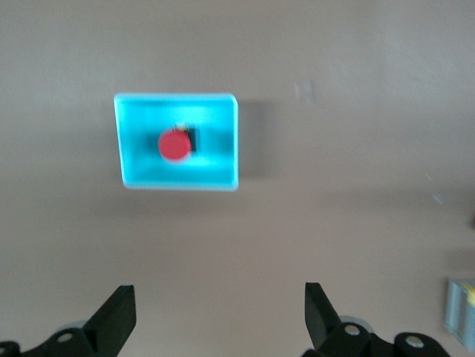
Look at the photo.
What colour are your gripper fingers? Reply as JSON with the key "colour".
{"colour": "black"}
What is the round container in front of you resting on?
It's rectangular, not round, and rests on a greyish surface.
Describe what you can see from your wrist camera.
I'm looking down at a plain greyish surface with a bright container on it, which holds a small round-topped item with a dark part beside it. Two black gripper fingers reach in from the bottom edge. Part of another object shows at the right edge, near the bottom.
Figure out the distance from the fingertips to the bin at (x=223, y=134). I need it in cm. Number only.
27.4
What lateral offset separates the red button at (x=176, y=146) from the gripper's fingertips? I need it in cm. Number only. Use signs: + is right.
-6.4
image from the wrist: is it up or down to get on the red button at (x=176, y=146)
up
